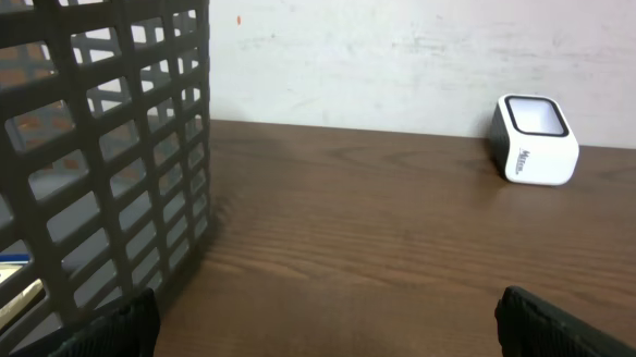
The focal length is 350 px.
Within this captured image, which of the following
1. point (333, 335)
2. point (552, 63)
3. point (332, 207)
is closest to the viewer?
point (333, 335)

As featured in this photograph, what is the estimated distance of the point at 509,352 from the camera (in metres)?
0.087

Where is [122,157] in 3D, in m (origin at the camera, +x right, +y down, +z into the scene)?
(-0.100, -0.011, 0.182)

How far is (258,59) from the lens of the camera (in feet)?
1.870

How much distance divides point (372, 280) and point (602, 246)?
0.257 m

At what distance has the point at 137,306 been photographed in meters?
0.088

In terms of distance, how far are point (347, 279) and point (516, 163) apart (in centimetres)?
28.9

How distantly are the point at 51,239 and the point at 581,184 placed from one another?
0.572m

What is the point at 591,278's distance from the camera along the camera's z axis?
32.7cm

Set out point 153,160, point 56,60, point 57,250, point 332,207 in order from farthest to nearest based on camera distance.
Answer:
point 332,207 → point 153,160 → point 57,250 → point 56,60

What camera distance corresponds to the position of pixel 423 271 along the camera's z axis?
1.090ft

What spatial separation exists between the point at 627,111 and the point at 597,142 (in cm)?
6.0

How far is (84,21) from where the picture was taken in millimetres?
141

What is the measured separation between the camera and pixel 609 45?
503 millimetres

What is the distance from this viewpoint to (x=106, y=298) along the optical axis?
19.5 centimetres

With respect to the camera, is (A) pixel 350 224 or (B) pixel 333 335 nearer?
(B) pixel 333 335

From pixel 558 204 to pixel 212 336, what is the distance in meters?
0.422

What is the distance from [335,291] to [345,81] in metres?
0.367

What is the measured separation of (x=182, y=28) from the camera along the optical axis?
215 millimetres

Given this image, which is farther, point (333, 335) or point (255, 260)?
point (255, 260)

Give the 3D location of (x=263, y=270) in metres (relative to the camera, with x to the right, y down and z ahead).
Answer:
(-0.051, 0.086, 0.330)

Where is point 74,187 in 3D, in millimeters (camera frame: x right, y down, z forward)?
(-106, 4, 156)

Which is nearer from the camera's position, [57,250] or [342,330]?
[57,250]
